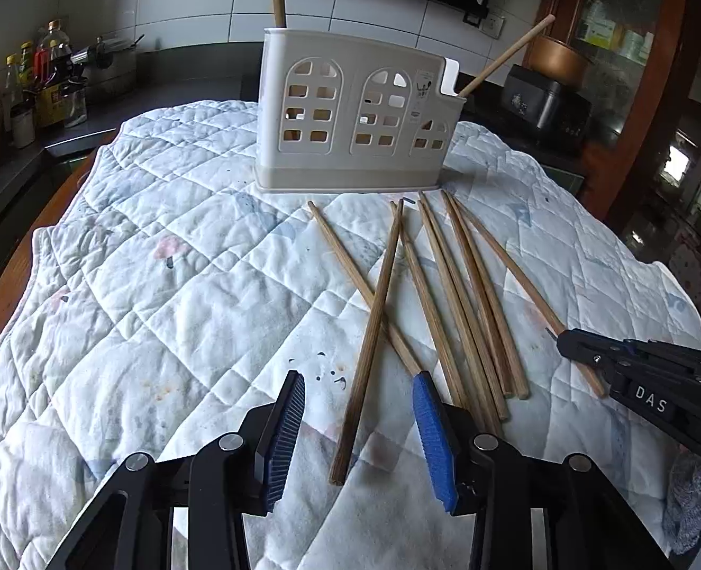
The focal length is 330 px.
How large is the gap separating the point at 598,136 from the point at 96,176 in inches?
56.21

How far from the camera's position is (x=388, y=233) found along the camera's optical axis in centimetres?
25.6

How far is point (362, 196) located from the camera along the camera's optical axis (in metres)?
0.29

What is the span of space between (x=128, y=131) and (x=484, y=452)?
1.849 feet

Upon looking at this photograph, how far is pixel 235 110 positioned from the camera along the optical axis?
463 mm

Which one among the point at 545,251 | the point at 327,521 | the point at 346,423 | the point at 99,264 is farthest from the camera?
the point at 545,251

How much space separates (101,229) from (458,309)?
0.909 ft

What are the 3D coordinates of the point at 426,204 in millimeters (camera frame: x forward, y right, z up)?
(295, 71, 77)

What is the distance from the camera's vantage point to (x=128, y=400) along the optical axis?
0.12 metres

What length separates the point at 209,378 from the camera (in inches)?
5.72

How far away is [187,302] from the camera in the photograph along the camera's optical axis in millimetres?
175

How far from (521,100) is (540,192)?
0.70 metres

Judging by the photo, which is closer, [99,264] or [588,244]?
[99,264]

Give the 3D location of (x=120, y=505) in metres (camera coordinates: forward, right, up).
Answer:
(0.049, -0.055, -0.051)

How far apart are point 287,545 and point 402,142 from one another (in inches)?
12.08

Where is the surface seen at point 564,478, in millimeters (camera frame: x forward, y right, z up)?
(57, 53, -48)

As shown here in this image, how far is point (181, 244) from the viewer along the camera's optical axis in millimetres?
210

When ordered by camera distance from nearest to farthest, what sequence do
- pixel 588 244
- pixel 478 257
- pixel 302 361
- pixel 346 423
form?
pixel 346 423 < pixel 302 361 < pixel 478 257 < pixel 588 244

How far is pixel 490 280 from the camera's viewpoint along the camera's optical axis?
9.28 inches

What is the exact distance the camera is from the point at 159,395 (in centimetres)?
13.2

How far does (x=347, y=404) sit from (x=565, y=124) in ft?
3.68

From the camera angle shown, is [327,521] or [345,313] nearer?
[327,521]

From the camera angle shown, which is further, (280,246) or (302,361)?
(280,246)
